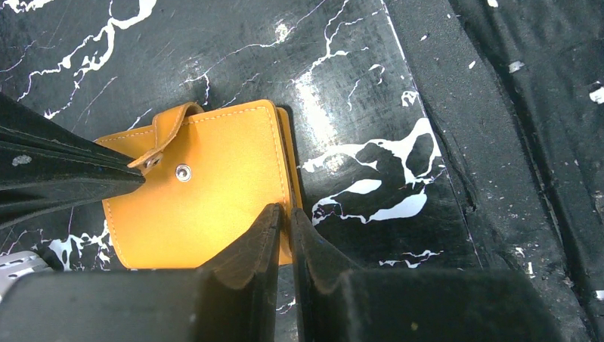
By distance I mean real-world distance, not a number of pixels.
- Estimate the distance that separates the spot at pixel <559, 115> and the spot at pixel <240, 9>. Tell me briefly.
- ~14.4 cm
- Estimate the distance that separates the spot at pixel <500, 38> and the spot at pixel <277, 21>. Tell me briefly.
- ~9.4 cm
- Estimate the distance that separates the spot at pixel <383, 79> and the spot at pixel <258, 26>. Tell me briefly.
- ~6.5 cm
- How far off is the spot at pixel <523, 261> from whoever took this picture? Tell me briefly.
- It's about 14.2 cm away.
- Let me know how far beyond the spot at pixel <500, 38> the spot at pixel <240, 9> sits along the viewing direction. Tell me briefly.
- Roughly 2.4 cm farther from the camera.
